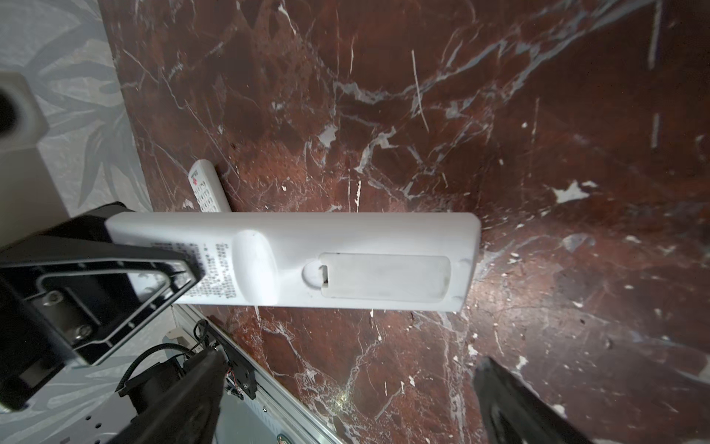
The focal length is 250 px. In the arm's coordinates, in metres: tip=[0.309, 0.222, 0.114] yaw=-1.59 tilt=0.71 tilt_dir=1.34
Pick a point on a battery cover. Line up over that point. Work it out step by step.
Battery cover: pixel (384, 276)
Going straight down, the gripper lands at: (440, 262)
Error right in the picture ≈ -0.002 m
Error up in the picture ≈ 0.022 m (as if seen from straight overhead; perspective puts the point's pixel below the landing spot)
Picture right, in the arm's axes = (cos(yaw), sin(yaw)) = (cos(-1.59), sin(-1.59)) = (-0.019, -1.000)
Picture up, in the arm's axes = (-sin(yaw), cos(yaw)) = (1.000, -0.019)
Move = error right * picture right + error up * picture up = -0.002 * (-0.019, -1.000) + 0.022 * (1.000, -0.019) = (0.022, 0.002) m
New position = tip + move = (0.309, 0.222) + (0.022, 0.002) = (0.331, 0.224) m
Distance to move = sqrt(0.022^2 + 0.002^2) = 0.022 m
Lined up before the move (within 0.02 m)? 0.022 >= 0.02, so no
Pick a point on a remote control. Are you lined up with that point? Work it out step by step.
Remote control: pixel (307, 257)
Going straight down, the gripper lands at: (440, 262)
Error right in the picture ≈ -0.033 m
Error up in the picture ≈ 0.028 m
Picture right, in the arm's axes = (cos(yaw), sin(yaw)) = (cos(-1.59), sin(-1.59)) = (-0.019, -1.000)
Picture up, in the arm's axes = (-sin(yaw), cos(yaw)) = (1.000, -0.019)
Move = error right * picture right + error up * picture up = -0.033 * (-0.019, -1.000) + 0.028 * (1.000, -0.019) = (0.029, 0.032) m
New position = tip + move = (0.309, 0.222) + (0.029, 0.032) = (0.338, 0.254) m
Distance to move = sqrt(0.029^2 + 0.032^2) = 0.043 m
Lined up (within 0.02 m)? 0.043 >= 0.02, so no
